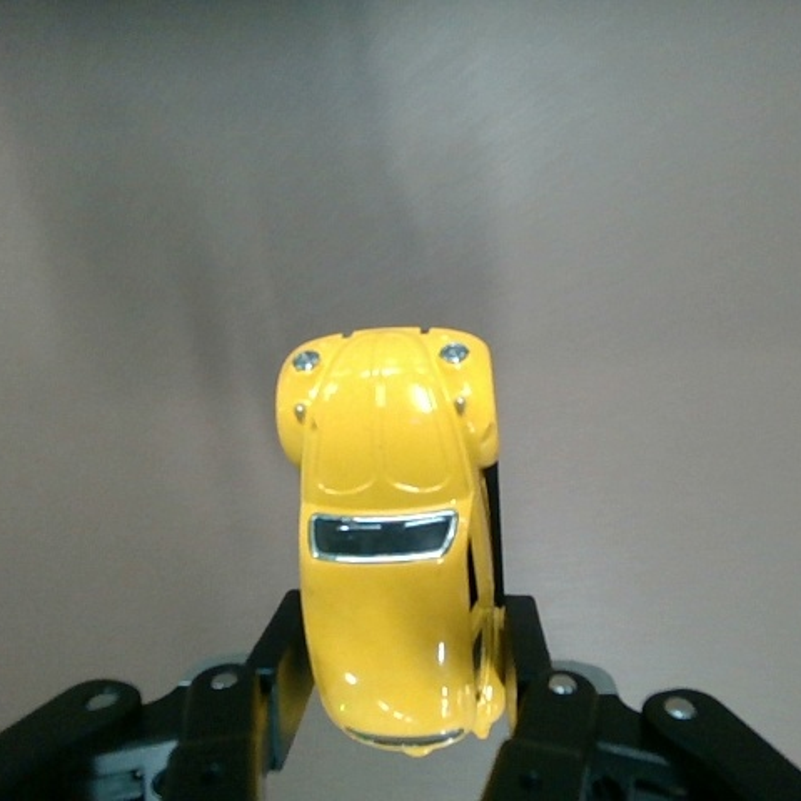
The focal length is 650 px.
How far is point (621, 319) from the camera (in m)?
0.215
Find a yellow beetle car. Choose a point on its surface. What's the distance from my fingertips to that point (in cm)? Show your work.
Where the fingertips would meet: at (410, 652), depth ≈ 16.4 cm
Yellow beetle car: at (384, 409), depth ≈ 13.1 cm
Ahead = object depth − fingertip depth = 13.1 − 16.4 = -3.3 cm
Right of the fingertips ≈ -0.3 cm
Down from the fingertips ≈ -6.2 cm
Distance = √(ahead² + right² + down²) = √((-3.3)² + (-0.3)² + (-6.2)²) = 7.0 cm
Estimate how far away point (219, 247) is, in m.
0.206
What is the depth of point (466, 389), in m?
0.136
